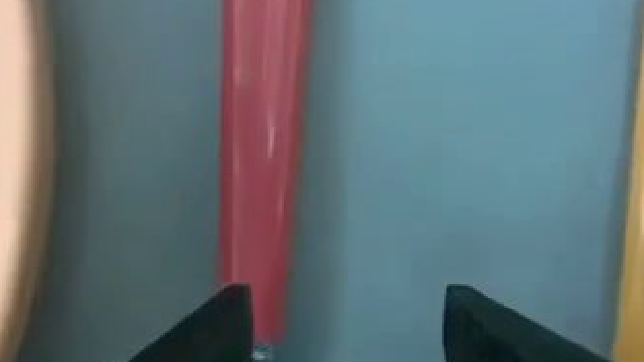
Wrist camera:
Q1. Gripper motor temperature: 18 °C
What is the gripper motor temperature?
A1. The gripper motor temperature is 18 °C.

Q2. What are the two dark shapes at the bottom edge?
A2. The gripper's fingers

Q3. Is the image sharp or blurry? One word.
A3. Blurry

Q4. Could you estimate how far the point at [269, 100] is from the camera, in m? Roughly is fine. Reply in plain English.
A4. Somewhere near 0.13 metres.

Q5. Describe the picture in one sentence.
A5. A long, glossy reddish-pink object lies on a blue-grey surface in front of two dark gripper fingers, with a pale curved object at the left edge and a yellowish one at the right edge.

